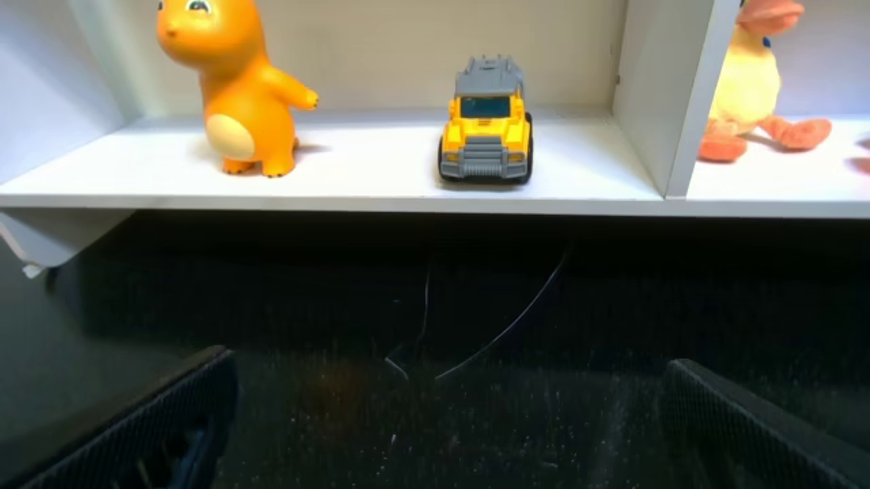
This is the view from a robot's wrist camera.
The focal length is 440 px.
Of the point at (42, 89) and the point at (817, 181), the point at (42, 89) is higher.
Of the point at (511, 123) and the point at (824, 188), the point at (824, 188) is lower.
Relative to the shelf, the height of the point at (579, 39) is 6 cm.
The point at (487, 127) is 5 cm above the shelf.
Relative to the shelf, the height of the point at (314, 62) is 5 cm.
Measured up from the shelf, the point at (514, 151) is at 3 cm.
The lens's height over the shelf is 15 cm.
